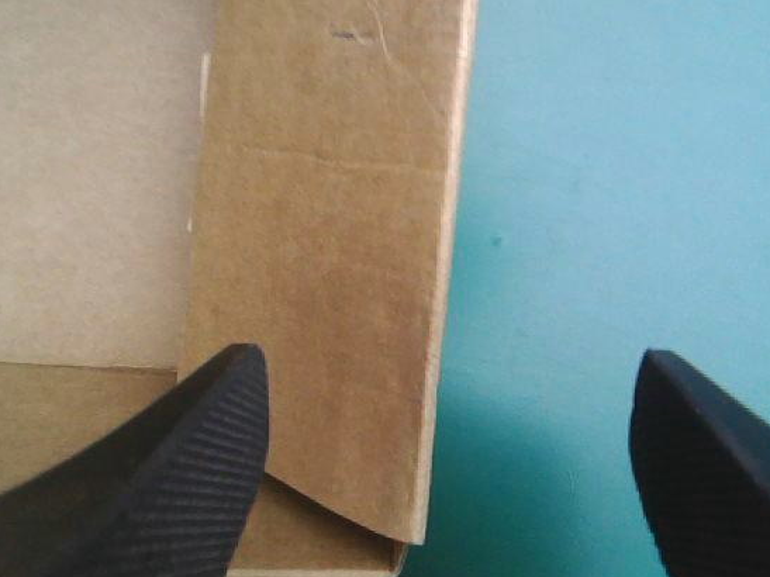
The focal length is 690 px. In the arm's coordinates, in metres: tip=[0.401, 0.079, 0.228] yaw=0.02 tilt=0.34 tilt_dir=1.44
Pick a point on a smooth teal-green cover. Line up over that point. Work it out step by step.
Smooth teal-green cover: pixel (680, 155)
Going straight down, the gripper lands at: (425, 288)
Error right in the image ~ 0.097 m
Error up in the image ~ 0.053 m
Image right, in the arm's axes = (cos(yaw), sin(yaw)) = (cos(0.02), sin(0.02)) = (1.000, 0.020)
Image up, in the arm's axes = (-sin(yaw), cos(yaw)) = (-0.020, 1.000)
Move = error right * image right + error up * image up = 0.097 * (1.000, 0.020) + 0.053 * (-0.020, 1.000) = (0.096, 0.055) m
Target = tip + move = (0.401, 0.079) + (0.096, 0.055) = (0.497, 0.134) m
Length of the move = sqrt(0.096**2 + 0.055**2) = 0.111 m
Lined up before moving (within 0.02 m)? 0.111 >= 0.02, so no
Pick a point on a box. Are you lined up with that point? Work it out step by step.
Box: pixel (189, 42)
Going straight down, the gripper lands at: (425, 288)
Error right in the image ~ -0.087 m
Error up in the image ~ 0.089 m
Image right, in the arm's axes = (cos(yaw), sin(yaw)) = (cos(0.02), sin(0.02)) = (1.000, 0.020)
Image up, in the arm's axes = (-sin(yaw), cos(yaw)) = (-0.020, 1.000)
Move = error right * image right + error up * image up = -0.087 * (1.000, 0.020) + 0.089 * (-0.020, 1.000) = (-0.089, 0.087) m
Target = tip + move = (0.401, 0.079) + (-0.089, 0.087) = (0.312, 0.166) m
Length of the move = sqrt((-0.089)**2 + 0.087**2) = 0.124 m
Lined up (within 0.02 m)? 0.124 >= 0.02, so no
